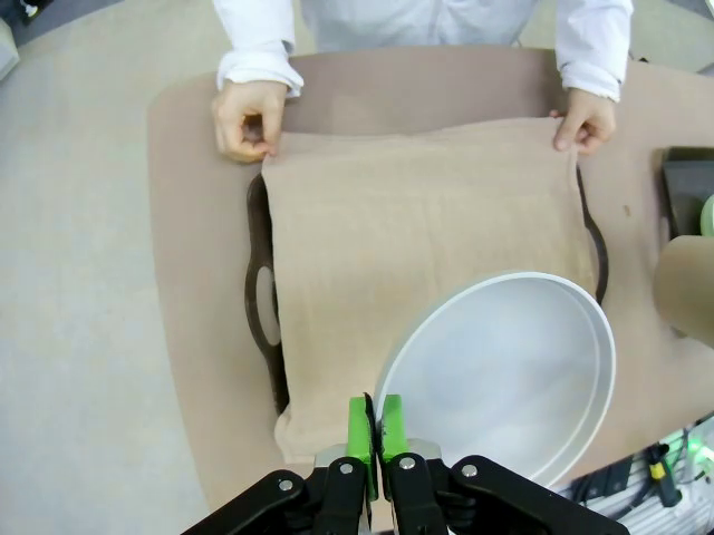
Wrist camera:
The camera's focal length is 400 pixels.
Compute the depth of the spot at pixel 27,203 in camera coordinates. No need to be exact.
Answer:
about 1103 millimeters
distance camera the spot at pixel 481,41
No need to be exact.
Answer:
about 488 millimeters
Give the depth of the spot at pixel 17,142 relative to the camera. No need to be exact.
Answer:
about 1089 millimeters
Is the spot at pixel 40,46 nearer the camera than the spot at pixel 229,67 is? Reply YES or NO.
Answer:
NO
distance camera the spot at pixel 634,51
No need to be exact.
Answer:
about 1355 millimeters
